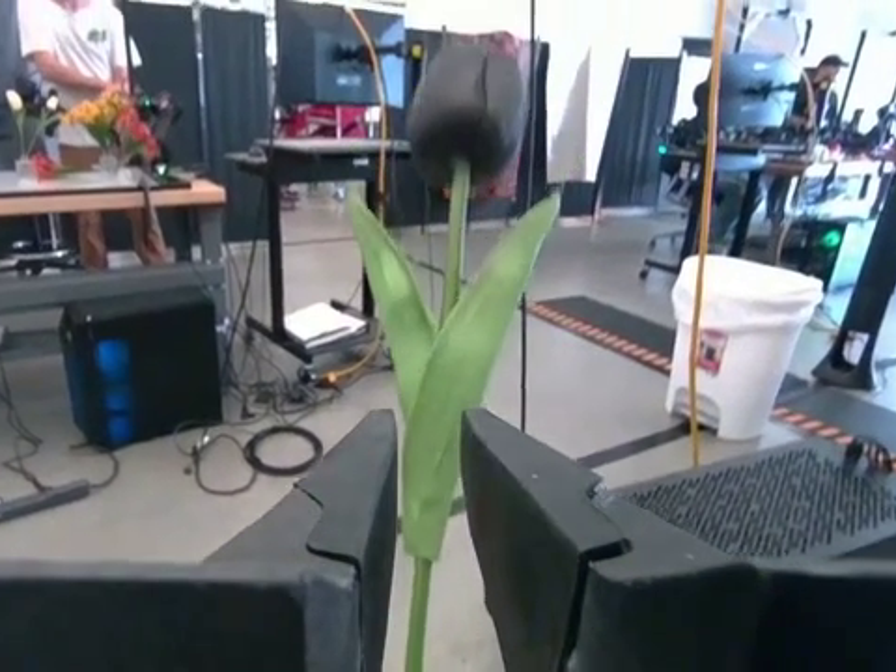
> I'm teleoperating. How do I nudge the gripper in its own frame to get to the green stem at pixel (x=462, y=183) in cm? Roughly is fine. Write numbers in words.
Right by two centimetres, up by four centimetres, forward by nine centimetres
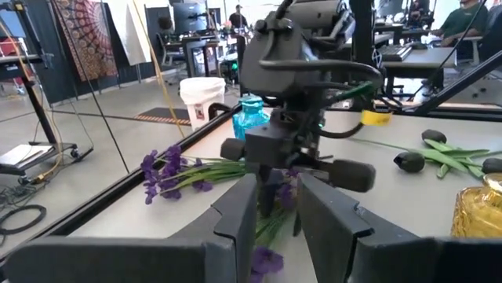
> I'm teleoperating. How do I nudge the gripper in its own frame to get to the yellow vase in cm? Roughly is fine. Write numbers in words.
Right by twenty centimetres, down by eight centimetres, forward by eleven centimetres
